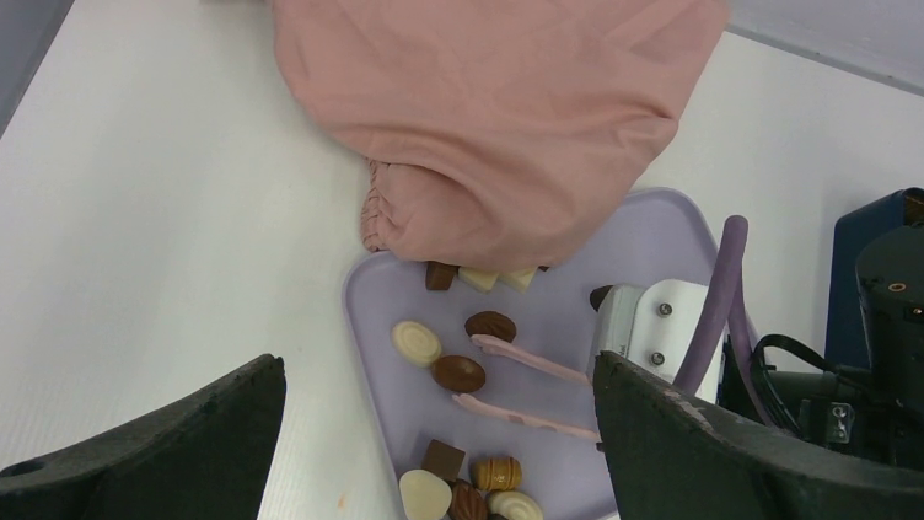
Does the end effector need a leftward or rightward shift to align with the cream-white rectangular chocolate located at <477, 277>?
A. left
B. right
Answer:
B
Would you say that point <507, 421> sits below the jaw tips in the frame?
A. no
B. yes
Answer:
B
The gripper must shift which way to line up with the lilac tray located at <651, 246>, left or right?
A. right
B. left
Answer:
A
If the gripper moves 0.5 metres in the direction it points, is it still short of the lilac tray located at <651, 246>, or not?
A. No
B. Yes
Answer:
A
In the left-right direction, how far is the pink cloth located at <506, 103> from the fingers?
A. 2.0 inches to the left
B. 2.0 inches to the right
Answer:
B
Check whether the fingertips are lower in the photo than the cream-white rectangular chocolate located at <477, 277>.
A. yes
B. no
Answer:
A
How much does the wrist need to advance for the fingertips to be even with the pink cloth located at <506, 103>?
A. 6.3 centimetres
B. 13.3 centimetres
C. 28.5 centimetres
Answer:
C
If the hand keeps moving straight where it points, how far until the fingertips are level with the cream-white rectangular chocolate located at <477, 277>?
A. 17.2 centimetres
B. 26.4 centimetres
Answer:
A
